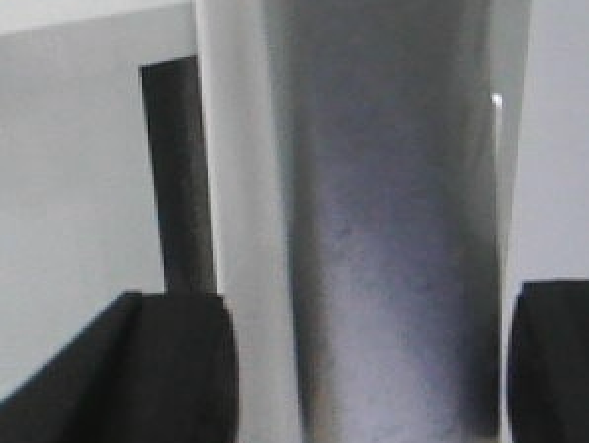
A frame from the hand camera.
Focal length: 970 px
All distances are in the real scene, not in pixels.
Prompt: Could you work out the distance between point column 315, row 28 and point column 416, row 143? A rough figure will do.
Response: That's roughly 17 mm.

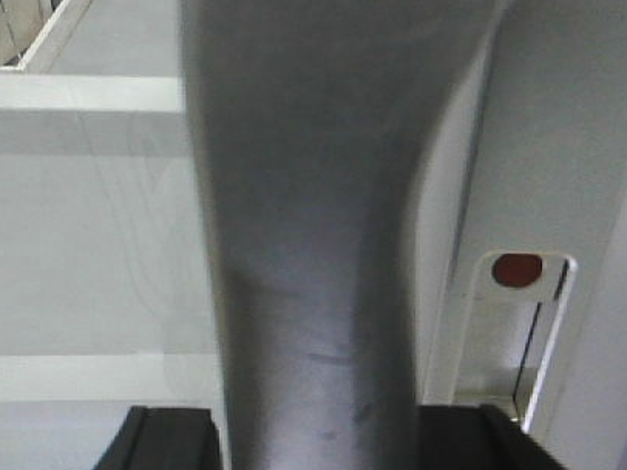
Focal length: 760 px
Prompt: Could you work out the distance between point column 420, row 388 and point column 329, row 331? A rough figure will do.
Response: That's roughly 162 mm.

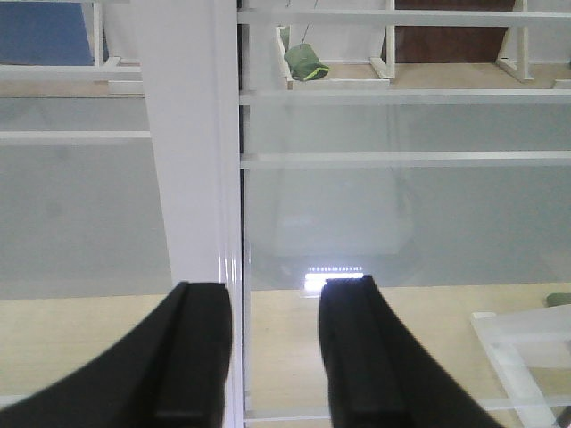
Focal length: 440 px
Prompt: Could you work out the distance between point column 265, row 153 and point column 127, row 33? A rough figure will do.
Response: That's roughly 164 mm.

